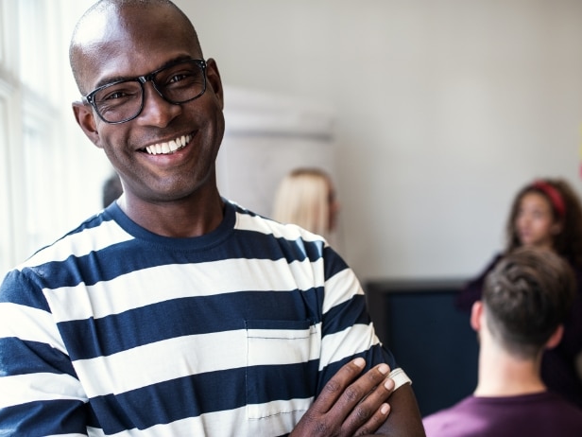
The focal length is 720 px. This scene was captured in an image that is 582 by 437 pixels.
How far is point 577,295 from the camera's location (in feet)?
10.7

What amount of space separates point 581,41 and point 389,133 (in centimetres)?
137

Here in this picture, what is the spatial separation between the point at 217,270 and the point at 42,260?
260mm

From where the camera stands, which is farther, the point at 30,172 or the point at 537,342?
the point at 30,172

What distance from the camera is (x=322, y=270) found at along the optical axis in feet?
3.95

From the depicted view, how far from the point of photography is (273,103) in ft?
10.9

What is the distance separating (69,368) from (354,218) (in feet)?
11.2

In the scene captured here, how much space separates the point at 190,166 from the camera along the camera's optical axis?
110cm

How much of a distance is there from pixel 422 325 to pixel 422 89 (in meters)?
1.43

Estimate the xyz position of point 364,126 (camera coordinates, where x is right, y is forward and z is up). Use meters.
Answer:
(0.44, 4.31, 0.55)

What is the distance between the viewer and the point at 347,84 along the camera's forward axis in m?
4.27

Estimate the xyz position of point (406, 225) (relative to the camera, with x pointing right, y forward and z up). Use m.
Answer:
(0.71, 4.39, -0.04)

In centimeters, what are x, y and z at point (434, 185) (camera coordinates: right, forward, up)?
(88, 439, 20)

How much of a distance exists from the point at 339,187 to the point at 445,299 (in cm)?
92

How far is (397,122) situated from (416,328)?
1.25 meters

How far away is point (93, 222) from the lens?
115cm

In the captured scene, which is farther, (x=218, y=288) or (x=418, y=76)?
(x=418, y=76)

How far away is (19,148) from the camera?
2.20 meters

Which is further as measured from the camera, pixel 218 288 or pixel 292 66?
pixel 292 66

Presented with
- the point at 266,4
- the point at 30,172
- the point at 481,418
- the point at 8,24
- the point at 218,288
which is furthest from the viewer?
the point at 266,4

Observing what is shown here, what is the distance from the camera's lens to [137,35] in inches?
42.1

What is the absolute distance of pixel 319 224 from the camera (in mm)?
3428

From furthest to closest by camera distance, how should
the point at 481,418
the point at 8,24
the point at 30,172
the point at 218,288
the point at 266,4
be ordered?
the point at 266,4
the point at 30,172
the point at 8,24
the point at 481,418
the point at 218,288
